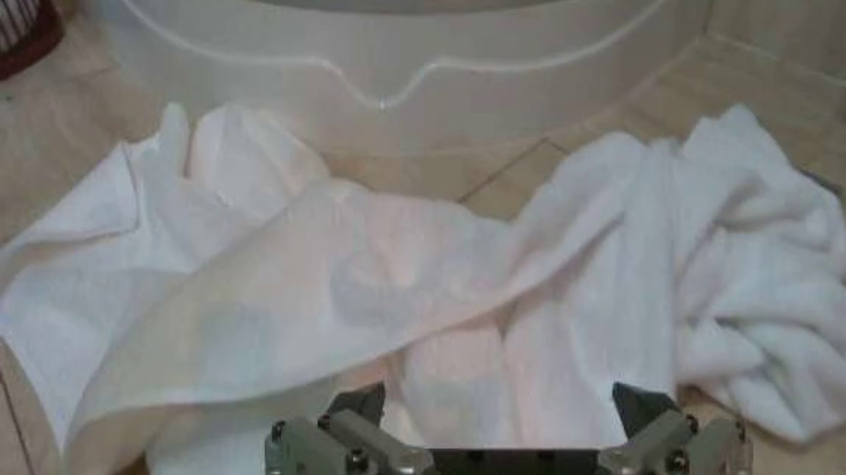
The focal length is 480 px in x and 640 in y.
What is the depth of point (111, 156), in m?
0.576
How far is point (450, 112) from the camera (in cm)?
63.6
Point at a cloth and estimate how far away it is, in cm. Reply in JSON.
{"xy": [214, 286], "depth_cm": 38.1}
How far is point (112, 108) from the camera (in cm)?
71.6
